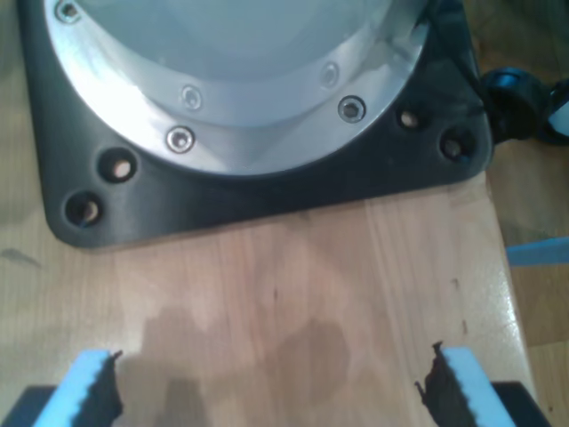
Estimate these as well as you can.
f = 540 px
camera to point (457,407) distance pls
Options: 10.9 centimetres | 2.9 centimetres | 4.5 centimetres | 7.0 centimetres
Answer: 10.9 centimetres
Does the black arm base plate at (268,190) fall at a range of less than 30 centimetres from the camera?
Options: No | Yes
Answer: Yes
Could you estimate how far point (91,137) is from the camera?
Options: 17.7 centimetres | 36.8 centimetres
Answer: 17.7 centimetres
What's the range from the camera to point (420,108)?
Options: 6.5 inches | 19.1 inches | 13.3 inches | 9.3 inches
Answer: 6.5 inches
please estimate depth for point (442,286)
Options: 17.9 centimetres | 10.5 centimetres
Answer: 17.9 centimetres
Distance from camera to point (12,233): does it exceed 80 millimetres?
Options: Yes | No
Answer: Yes
